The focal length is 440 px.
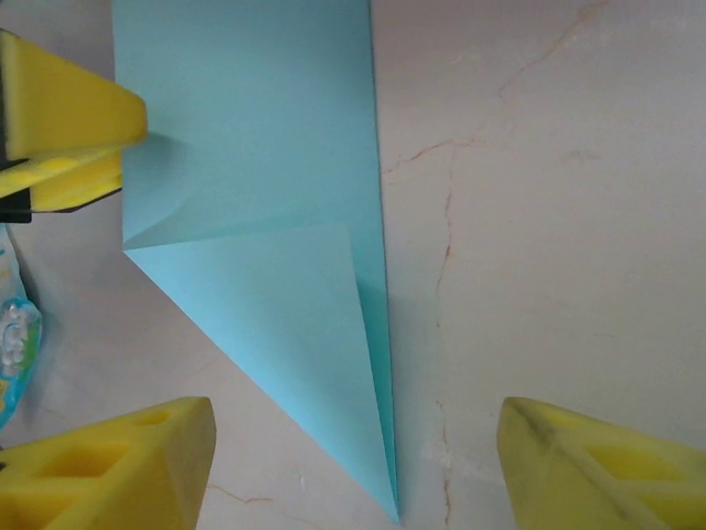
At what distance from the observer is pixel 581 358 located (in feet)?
0.37

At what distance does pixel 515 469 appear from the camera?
0.09m

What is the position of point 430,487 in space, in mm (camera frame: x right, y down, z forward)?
(25, 70, 136)

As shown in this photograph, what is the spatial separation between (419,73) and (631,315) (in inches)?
3.87

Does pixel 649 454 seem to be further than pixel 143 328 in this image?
No

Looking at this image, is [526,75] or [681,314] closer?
[681,314]

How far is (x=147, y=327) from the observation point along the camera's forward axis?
0.23m

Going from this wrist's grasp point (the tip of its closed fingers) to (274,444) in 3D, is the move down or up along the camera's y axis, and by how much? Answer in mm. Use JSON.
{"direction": "down", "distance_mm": 39}

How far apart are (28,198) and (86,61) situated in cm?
18.6

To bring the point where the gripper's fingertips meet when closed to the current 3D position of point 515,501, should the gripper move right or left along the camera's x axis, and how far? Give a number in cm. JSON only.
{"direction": "right", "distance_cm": 3.1}

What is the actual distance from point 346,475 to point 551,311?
0.09 metres

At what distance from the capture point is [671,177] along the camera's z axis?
10.5 cm

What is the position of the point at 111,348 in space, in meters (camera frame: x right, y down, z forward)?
(-0.142, 0.049, 0.255)

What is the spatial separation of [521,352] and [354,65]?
0.12m

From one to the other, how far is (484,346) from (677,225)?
57 millimetres

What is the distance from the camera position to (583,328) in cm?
11.4

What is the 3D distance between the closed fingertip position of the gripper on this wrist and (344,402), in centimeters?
5.4

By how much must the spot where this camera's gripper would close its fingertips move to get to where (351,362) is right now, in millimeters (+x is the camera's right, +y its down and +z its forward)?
(-1, -1, 52)

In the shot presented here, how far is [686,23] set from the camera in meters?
0.10

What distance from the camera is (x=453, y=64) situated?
13.9cm

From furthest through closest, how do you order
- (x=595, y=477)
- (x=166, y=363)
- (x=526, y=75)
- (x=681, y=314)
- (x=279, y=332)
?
(x=166, y=363)
(x=279, y=332)
(x=526, y=75)
(x=681, y=314)
(x=595, y=477)

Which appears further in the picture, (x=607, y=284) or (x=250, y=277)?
(x=250, y=277)

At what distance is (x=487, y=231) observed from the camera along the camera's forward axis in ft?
0.43

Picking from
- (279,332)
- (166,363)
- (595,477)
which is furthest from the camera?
(166,363)

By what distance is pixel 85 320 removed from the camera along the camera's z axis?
0.906 ft

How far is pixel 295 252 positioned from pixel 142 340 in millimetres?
133

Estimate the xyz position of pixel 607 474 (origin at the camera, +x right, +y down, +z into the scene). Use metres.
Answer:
(0.037, 0.030, 0.062)
